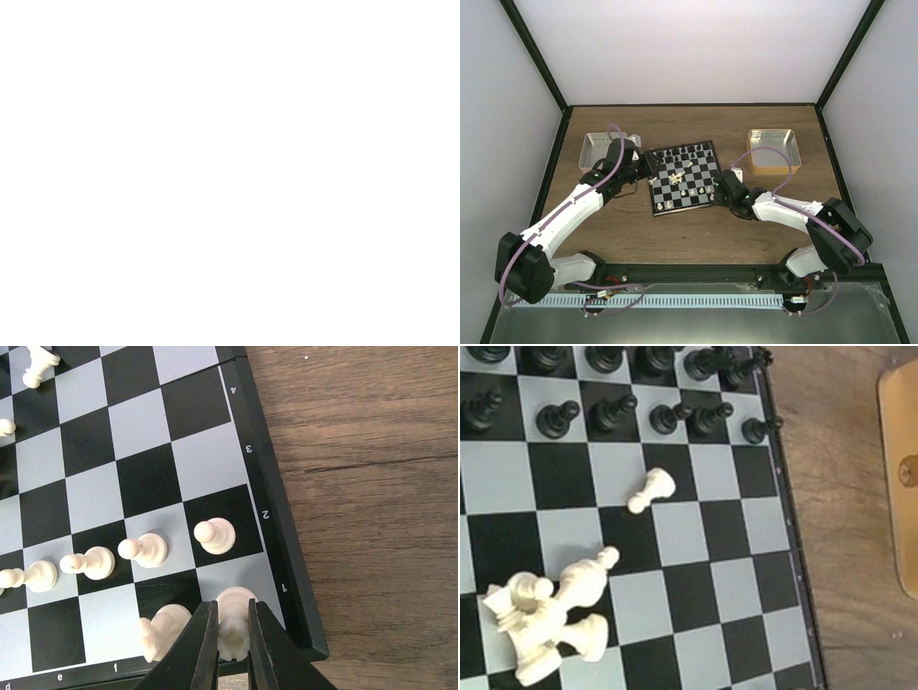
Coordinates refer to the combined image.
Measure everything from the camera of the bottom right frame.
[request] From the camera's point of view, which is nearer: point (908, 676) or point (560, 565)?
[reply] Point (560, 565).
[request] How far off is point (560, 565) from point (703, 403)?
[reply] 0.13 meters.
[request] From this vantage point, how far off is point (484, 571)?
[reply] 0.25 meters.
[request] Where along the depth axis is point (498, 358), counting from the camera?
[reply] 0.27 meters.
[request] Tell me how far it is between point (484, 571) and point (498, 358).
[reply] 0.09 meters.
